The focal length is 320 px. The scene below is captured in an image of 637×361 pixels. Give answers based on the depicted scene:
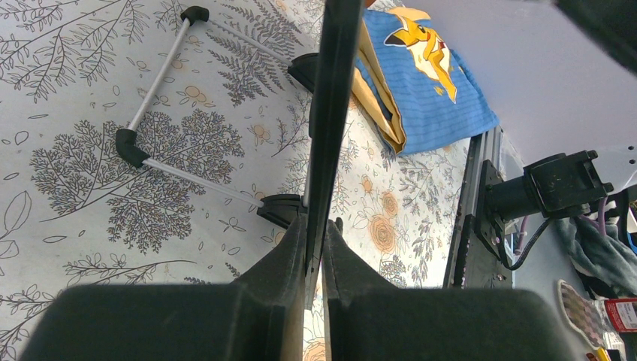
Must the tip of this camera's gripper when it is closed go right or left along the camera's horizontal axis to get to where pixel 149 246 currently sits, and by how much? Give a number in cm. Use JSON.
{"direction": "left", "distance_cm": 9.8}

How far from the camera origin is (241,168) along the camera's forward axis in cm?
25.1

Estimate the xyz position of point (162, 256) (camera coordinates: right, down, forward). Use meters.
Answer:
(-0.094, 0.043, 0.192)

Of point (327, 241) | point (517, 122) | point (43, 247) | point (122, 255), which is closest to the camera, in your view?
point (327, 241)

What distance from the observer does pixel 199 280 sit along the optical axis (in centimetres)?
20.0

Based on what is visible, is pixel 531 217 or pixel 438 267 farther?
pixel 531 217

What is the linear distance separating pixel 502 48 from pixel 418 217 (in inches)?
19.94

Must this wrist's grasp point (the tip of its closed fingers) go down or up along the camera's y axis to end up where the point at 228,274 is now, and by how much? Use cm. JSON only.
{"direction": "down", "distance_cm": 4.2}

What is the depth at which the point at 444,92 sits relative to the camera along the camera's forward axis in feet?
1.920

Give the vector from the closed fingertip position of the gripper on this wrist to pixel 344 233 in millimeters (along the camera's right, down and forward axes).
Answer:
(25, 27, 151)

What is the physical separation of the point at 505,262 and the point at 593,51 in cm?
46.6

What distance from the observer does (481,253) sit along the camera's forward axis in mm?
464

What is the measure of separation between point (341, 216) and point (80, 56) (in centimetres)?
22.9

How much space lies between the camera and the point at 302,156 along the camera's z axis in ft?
0.984

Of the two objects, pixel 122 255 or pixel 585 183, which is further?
pixel 585 183

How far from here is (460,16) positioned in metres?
0.668

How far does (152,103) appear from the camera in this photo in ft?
0.727

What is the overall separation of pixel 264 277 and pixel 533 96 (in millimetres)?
820

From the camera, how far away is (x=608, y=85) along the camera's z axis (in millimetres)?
639

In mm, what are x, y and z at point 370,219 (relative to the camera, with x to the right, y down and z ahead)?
(52, 36, 331)

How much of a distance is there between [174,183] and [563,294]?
2.390ft

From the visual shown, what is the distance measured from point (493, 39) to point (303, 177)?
61.2cm

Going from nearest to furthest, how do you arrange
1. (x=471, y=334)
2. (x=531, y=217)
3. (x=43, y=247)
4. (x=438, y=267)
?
(x=471, y=334)
(x=43, y=247)
(x=438, y=267)
(x=531, y=217)

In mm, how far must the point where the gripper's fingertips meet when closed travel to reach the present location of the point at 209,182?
112

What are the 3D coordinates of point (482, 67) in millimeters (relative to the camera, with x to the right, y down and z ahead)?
(361, -259, 711)

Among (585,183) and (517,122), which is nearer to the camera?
(585,183)

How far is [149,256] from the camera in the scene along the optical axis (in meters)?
0.187
